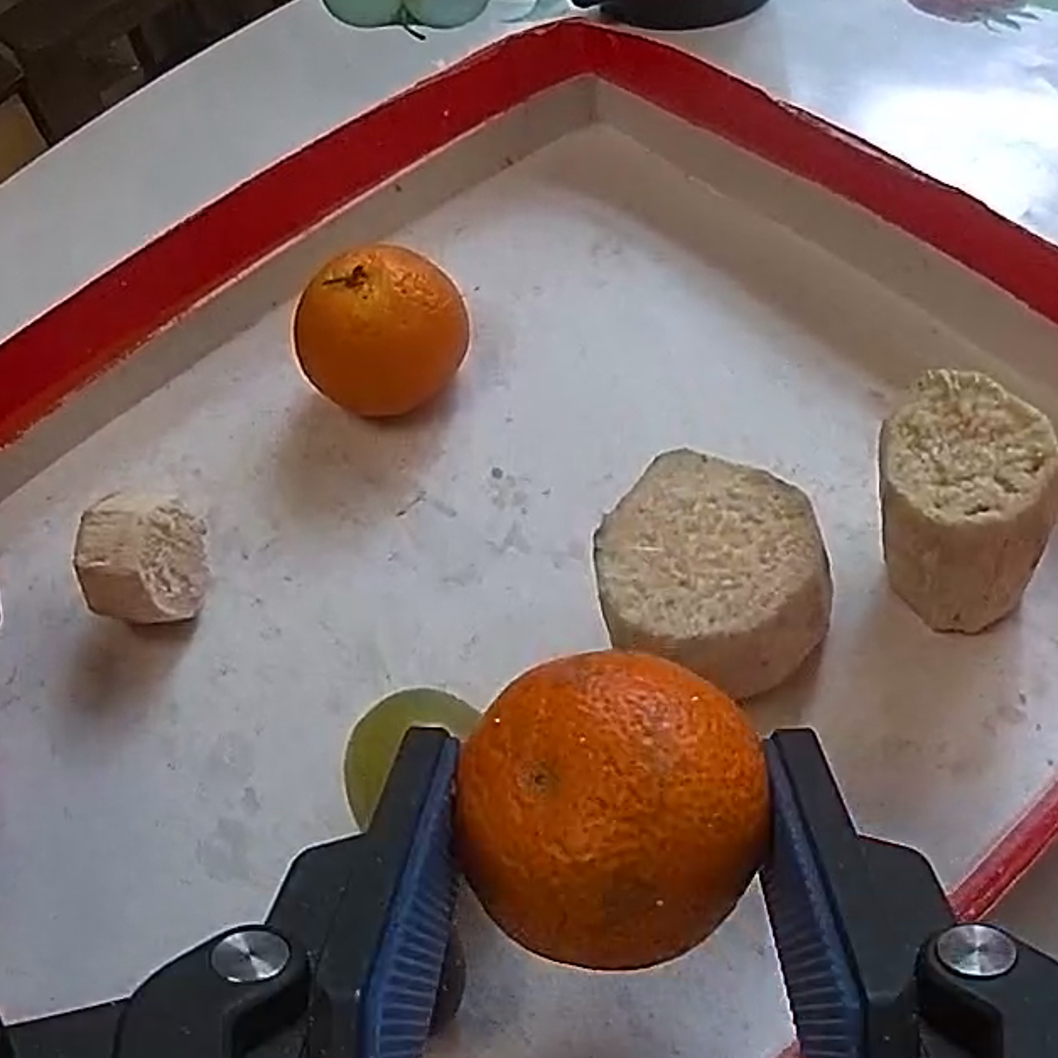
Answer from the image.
- the orange at column 608, row 802 est. width: 33 millimeters.
- depth reading for the orange at column 608, row 802: 101 millimeters.
